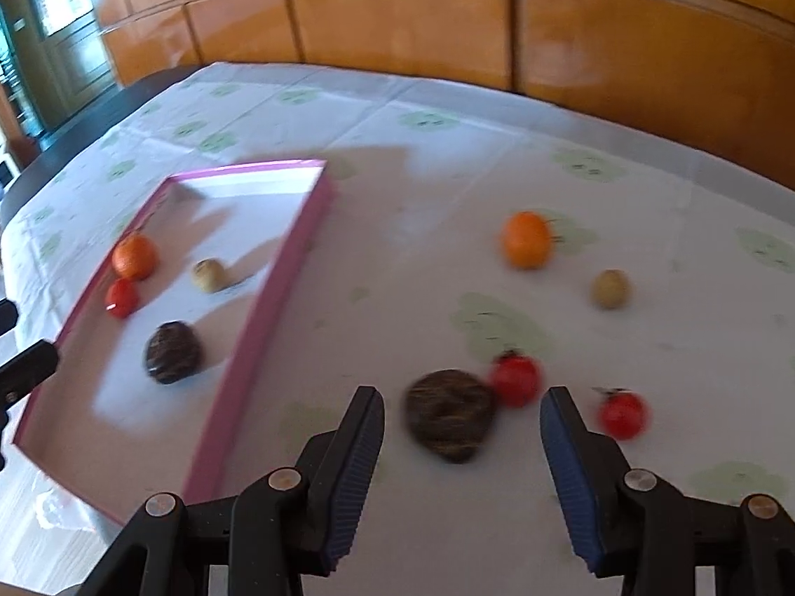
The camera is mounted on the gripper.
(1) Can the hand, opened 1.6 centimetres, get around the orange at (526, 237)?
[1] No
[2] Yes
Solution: [1]
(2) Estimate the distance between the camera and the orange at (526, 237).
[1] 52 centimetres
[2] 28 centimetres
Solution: [2]
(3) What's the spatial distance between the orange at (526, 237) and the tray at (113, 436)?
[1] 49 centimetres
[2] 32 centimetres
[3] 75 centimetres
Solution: [2]
